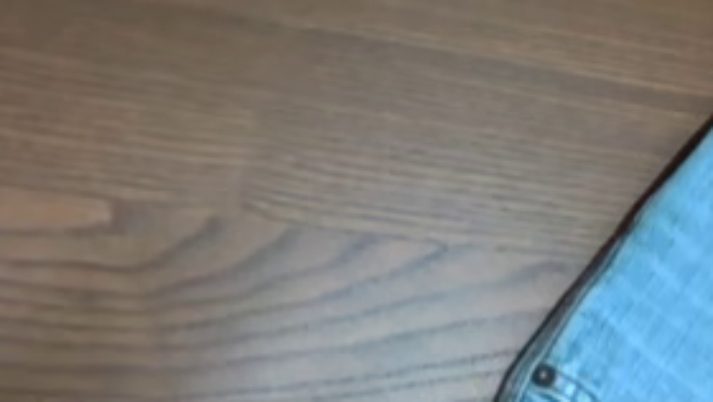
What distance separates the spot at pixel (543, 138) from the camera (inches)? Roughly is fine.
15 in
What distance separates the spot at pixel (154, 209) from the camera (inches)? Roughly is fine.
13 in
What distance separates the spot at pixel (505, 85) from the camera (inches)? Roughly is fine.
15 in
